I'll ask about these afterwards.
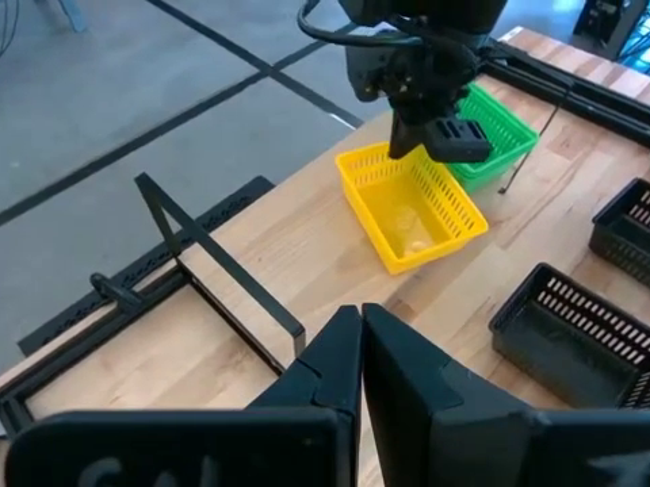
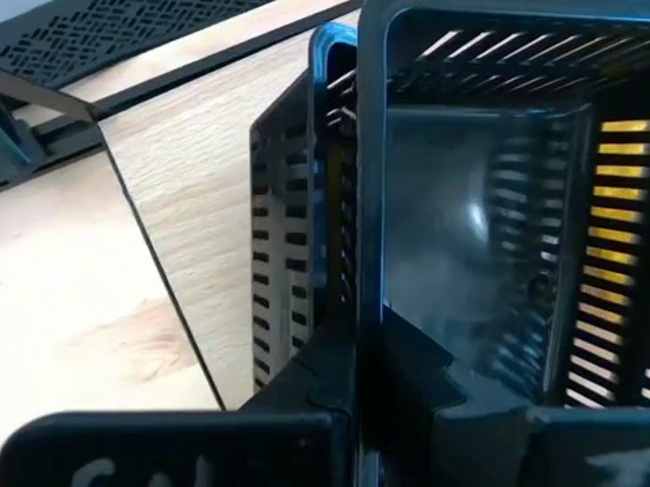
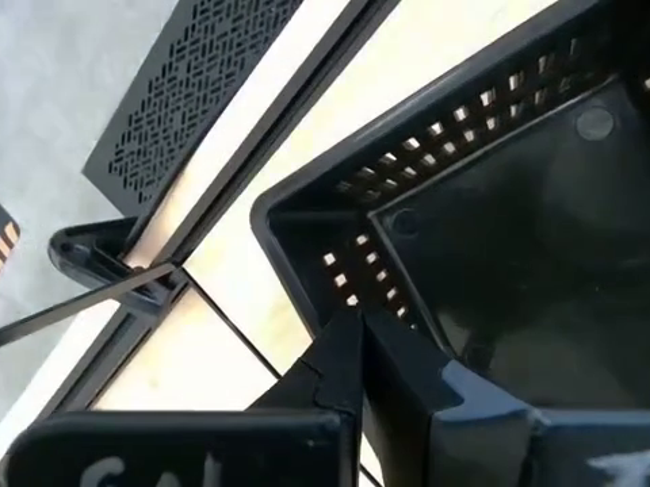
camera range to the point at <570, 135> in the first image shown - 702 millimetres
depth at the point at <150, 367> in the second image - 255 millimetres
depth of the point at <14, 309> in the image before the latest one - 257 millimetres
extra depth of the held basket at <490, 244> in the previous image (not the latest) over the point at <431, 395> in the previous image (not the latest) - 104 millimetres
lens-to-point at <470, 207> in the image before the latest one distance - 163 millimetres
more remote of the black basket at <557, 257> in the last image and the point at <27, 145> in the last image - the point at <27, 145> in the last image
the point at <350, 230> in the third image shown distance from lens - 155 millimetres
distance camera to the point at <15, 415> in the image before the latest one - 257 millimetres
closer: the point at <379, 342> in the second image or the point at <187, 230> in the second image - the point at <379, 342> in the second image
